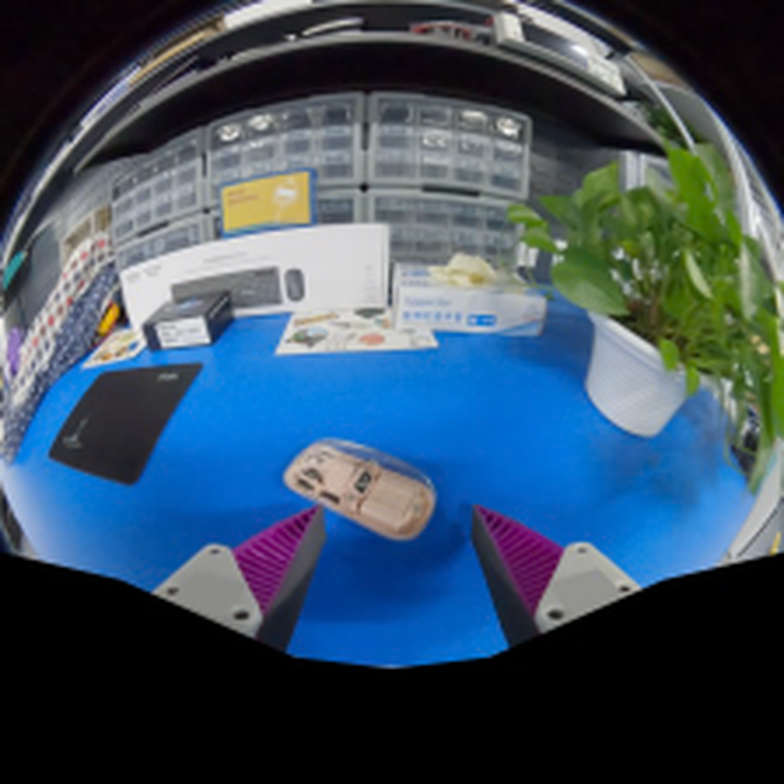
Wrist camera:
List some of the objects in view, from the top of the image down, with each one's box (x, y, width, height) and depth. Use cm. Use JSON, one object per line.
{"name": "yellow box", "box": [220, 172, 95, 62], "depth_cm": 36.2}
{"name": "clear plastic drawer cabinet", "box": [368, 189, 150, 81], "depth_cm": 46.8}
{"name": "clear plastic drawer cabinet", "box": [210, 189, 154, 49], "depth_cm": 42.8}
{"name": "clear plastic drawer cabinet", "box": [116, 214, 98, 59], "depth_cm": 41.6}
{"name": "small black box", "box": [144, 290, 90, 60], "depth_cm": 37.0}
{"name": "sticker sheet", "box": [276, 308, 162, 46], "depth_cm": 42.7}
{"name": "transparent computer mouse", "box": [284, 438, 154, 101], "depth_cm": 20.4}

